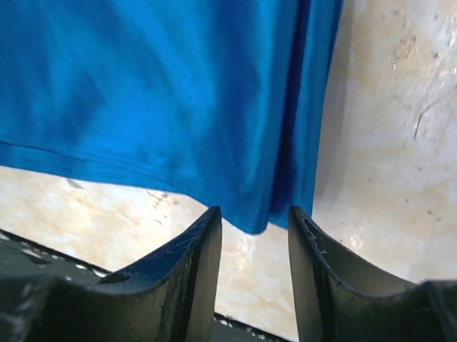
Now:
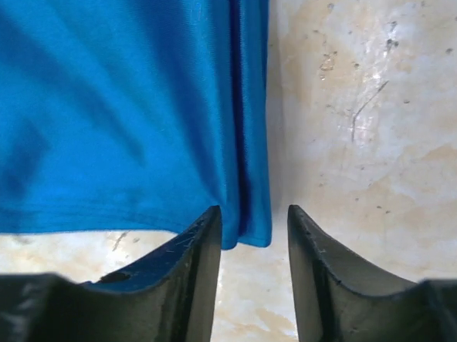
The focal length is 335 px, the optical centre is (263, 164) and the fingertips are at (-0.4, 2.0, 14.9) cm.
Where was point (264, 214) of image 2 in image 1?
[302, 199]
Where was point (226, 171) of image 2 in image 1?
[262, 158]
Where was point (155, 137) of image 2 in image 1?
[204, 107]
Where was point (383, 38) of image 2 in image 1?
out of view
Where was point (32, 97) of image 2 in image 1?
[93, 48]
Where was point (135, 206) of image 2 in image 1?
[174, 171]
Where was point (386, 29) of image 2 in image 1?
out of view
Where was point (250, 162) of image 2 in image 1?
[296, 147]
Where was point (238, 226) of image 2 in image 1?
[268, 210]
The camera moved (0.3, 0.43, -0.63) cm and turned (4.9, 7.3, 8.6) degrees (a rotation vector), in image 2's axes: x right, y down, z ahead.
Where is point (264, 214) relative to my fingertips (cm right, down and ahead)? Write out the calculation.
Match in image 1: (302, 199)
Lens distortion: small, but there's too little parallax to triangulate reliably
Depth by eye ≈ 16.5 cm
Right of the camera = (x - centre x) · depth / focal length = (264 - 263) · 16.5 / 335 = 0.0 cm
Down from the camera = (y - centre y) · depth / focal length = (214 - 164) · 16.5 / 335 = 2.5 cm
From the fingertips = (right, down, depth) - fingertips = (0.0, 2.5, 16.5) - (-0.4, 2.0, 14.9) = (0.4, 0.5, 1.6) cm
Between the fingers? maybe
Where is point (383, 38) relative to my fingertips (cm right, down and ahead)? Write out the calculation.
Match in image 1: out of view, so can't triangulate
Depth by eye ≈ 13.8 cm
Right of the camera = (x - centre x) · depth / focal length = (383 - 263) · 13.8 / 335 = 4.9 cm
Down from the camera = (y - centre y) · depth / focal length = (38 - 164) · 13.8 / 335 = -5.2 cm
From the fingertips = (right, down, depth) - fingertips = (4.9, -5.2, 13.8) - (-0.4, 2.0, 14.9) = (5.3, -7.2, -1.1) cm
Between the fingers? no
